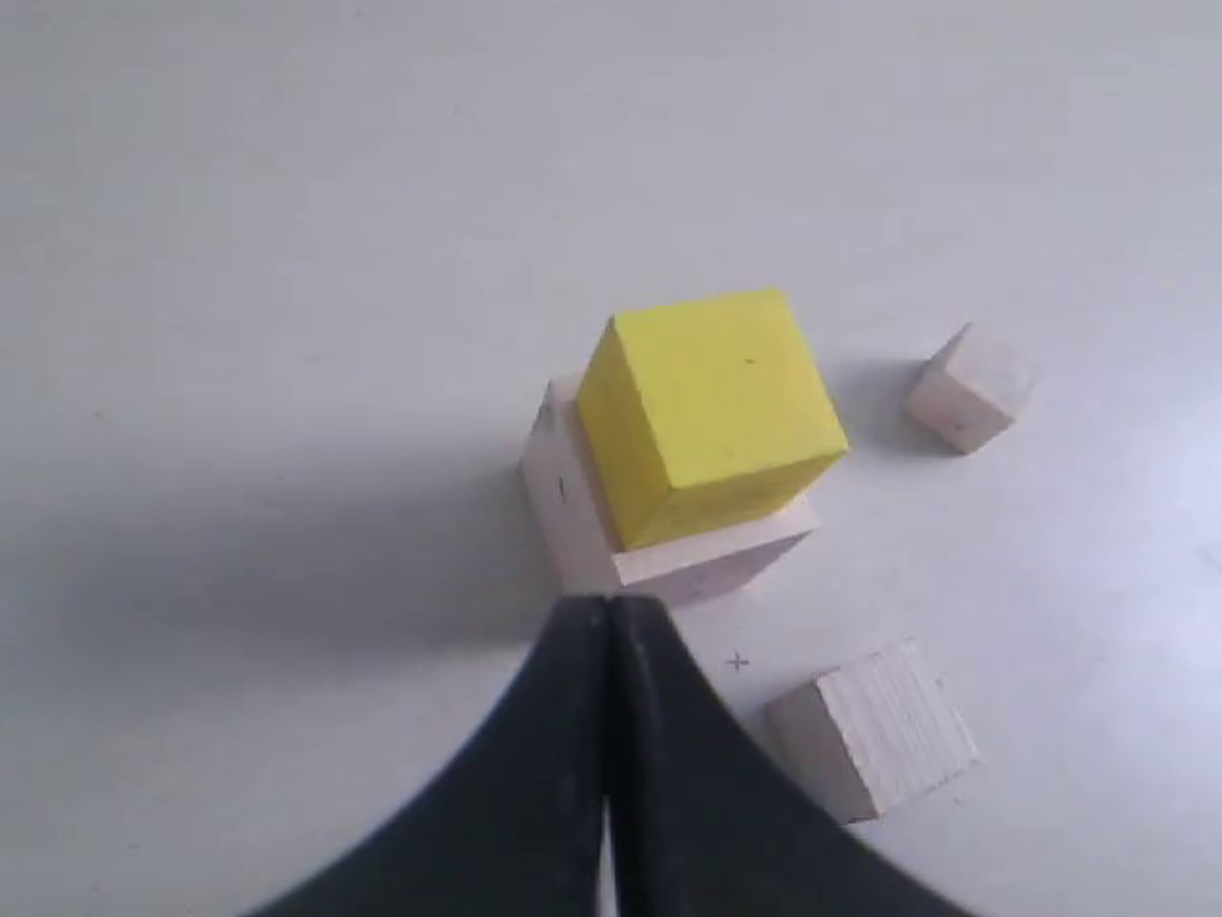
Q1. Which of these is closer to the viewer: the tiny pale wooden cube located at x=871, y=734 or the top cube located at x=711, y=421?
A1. I'd say the top cube.

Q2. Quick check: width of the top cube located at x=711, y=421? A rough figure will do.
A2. roughly 80mm

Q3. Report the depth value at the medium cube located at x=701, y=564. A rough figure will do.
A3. Its depth is about 329mm.

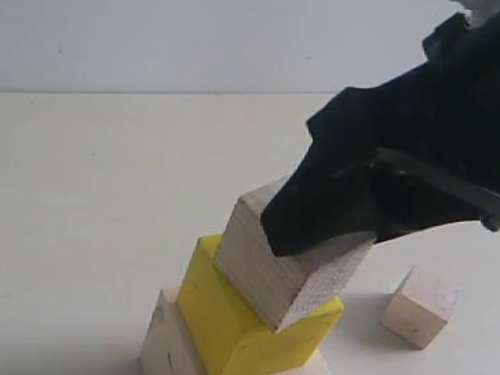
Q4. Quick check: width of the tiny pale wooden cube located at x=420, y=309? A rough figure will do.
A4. roughly 42mm

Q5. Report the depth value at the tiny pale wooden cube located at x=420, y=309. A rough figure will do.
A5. Its depth is about 507mm.

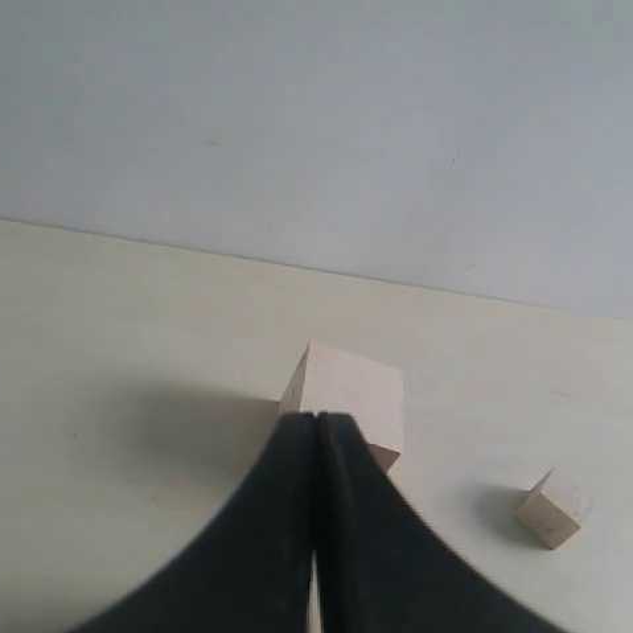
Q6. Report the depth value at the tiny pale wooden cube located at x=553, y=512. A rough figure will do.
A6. Its depth is about 530mm.

